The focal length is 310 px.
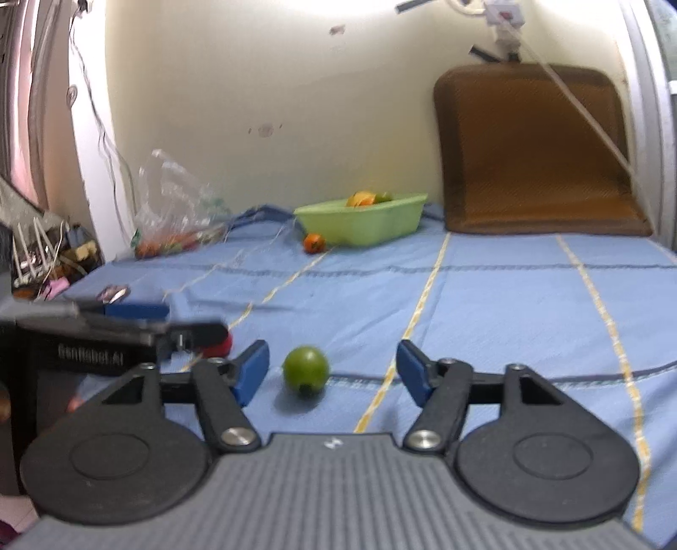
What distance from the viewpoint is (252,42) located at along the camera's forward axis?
51.3cm

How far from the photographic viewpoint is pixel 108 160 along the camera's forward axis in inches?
28.68

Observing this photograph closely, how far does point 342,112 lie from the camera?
1.720 feet

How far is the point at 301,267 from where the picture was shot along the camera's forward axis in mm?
378

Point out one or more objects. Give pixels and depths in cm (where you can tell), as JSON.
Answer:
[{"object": "clear plastic bag", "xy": [177, 211]}, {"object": "red fruit", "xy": [220, 346]}, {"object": "green fruit", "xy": [305, 370], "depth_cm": 16.8}]

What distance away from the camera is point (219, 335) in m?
0.172

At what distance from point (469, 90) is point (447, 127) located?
76 millimetres

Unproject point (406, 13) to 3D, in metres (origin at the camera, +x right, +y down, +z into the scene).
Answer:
(0.130, -0.459, 0.402)

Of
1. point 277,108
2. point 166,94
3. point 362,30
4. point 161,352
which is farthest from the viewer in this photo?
point 166,94

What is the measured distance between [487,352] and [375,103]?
18.84 inches

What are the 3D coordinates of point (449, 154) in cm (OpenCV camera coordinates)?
(19.6, -20.2, 47.8)

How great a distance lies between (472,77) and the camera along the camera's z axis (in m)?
0.396

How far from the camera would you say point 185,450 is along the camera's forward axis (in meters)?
0.049

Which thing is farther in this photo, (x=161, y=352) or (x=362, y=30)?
(x=362, y=30)

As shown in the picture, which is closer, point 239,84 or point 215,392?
point 215,392

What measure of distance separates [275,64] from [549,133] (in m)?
0.524

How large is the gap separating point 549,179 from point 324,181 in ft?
1.364

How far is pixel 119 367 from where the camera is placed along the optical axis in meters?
0.107
